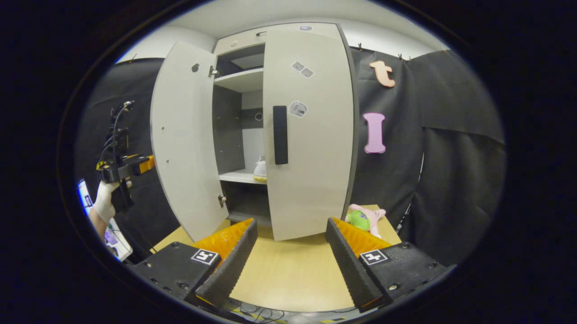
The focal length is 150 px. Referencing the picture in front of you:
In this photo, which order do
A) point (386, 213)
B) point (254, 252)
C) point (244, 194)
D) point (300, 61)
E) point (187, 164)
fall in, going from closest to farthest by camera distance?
1. point (300, 61)
2. point (187, 164)
3. point (254, 252)
4. point (244, 194)
5. point (386, 213)

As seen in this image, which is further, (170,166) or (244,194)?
(244,194)

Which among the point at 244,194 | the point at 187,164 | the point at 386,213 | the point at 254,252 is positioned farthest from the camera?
the point at 386,213

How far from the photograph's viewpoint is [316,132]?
361mm

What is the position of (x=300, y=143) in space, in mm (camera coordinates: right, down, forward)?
(28, -63, 363)

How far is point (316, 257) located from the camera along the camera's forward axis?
17.91 inches

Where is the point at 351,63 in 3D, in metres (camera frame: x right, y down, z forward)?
(0.192, -0.362, 0.308)

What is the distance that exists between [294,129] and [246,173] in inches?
14.81

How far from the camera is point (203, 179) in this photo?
43.7cm

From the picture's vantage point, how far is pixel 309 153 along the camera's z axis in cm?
37.6

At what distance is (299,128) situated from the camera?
1.146ft

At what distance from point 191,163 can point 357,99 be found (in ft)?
1.835

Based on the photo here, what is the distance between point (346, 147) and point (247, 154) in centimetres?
54.7

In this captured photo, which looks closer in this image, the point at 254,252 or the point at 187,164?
the point at 187,164

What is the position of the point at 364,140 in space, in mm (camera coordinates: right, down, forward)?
(509, -196, 876)

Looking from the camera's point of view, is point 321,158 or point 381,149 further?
point 381,149

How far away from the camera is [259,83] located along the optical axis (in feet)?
1.750

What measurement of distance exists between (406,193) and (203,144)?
138.2 cm

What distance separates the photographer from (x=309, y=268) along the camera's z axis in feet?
1.309

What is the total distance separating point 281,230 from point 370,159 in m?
0.803

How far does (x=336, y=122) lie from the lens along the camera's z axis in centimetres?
36.3

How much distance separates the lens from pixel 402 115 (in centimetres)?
74.0

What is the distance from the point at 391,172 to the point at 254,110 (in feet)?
3.373
